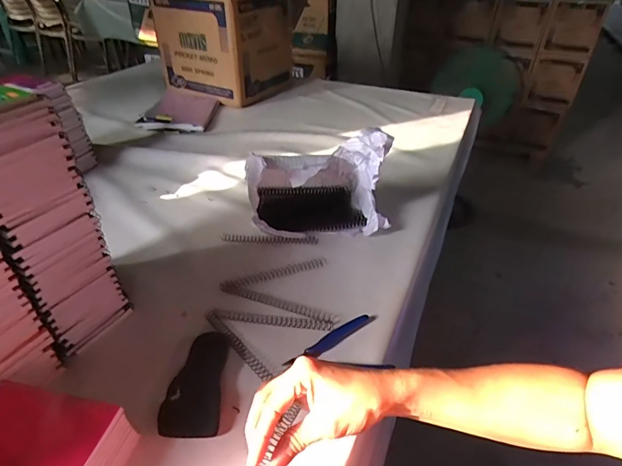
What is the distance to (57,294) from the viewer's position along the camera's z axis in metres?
0.435

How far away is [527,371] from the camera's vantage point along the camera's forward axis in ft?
1.166

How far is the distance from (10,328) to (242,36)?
0.863 meters

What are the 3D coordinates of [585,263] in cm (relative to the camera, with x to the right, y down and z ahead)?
(124.0, 14.0, 181.3)

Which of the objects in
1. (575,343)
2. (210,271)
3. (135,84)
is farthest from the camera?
(575,343)

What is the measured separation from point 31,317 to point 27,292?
2.7 centimetres

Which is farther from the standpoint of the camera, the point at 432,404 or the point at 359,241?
the point at 359,241

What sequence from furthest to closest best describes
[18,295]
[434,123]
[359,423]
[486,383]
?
[434,123] > [18,295] > [486,383] > [359,423]

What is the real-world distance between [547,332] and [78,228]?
1.688 m

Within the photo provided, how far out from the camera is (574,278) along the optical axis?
5.809 ft

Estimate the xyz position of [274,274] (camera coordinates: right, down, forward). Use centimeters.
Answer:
(-5.2, 6.0, 57.1)

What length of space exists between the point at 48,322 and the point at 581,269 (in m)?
2.020

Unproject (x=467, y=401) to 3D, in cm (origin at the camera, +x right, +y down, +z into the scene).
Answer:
(13.3, 14.4, 34.1)

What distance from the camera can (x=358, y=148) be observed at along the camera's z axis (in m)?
0.618

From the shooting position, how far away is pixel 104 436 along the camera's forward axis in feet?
1.142

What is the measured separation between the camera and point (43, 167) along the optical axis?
385mm

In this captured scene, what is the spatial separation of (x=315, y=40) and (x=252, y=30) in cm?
77.8

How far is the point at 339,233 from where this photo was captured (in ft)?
2.145

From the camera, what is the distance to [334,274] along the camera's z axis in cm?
58.9

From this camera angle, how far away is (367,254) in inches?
24.83

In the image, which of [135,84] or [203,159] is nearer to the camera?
[203,159]

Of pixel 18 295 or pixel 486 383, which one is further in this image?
pixel 18 295

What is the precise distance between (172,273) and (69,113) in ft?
1.419
